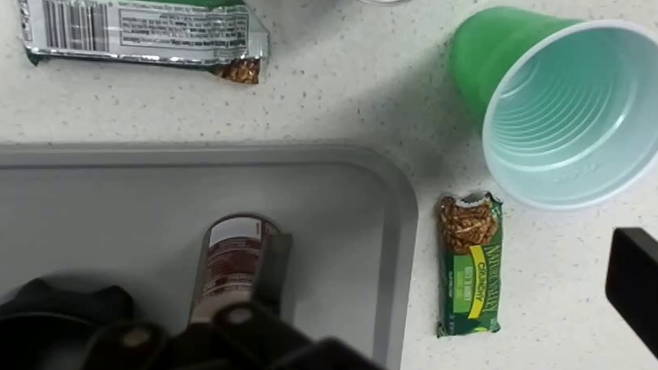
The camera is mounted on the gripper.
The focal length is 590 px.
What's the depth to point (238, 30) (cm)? It's about 33.2 centimeters away.
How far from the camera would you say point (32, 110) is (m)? Depth: 0.354 meters.
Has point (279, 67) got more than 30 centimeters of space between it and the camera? Yes
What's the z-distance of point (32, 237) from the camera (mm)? Point (32, 237) sits about 391 millimeters away.
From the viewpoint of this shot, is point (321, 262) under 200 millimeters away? No
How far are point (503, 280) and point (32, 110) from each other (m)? Around 0.347 meters.
